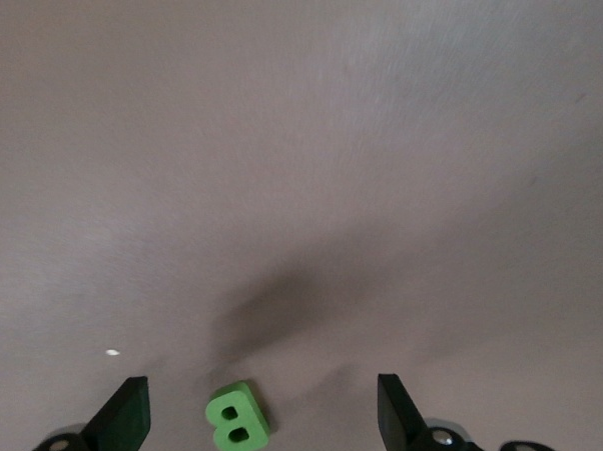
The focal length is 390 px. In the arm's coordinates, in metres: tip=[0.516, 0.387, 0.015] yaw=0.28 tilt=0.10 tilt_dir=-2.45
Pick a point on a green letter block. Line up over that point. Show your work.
Green letter block: pixel (233, 412)
Where the gripper would land: (269, 362)
Offset right in the image ≈ -0.016 m
Offset up in the image ≈ -0.023 m
Image right, in the arm's axes = (cos(yaw), sin(yaw)) = (cos(0.28), sin(0.28)) = (0.961, 0.276)
Image up, in the arm's axes = (-sin(yaw), cos(yaw)) = (-0.276, 0.961)
Move = offset right × image right + offset up × image up = -0.016 × (0.961, 0.276) + (-0.023) × (-0.276, 0.961) = (-0.009, -0.027) m
Target = tip + move = (0.516, 0.387) + (-0.009, -0.027) = (0.507, 0.360) m
Distance to move = √((-0.009)² + (-0.027)²) = 0.028 m
Lined up before moving (within 0.02 m)? 0.028 ≥ 0.02, so no
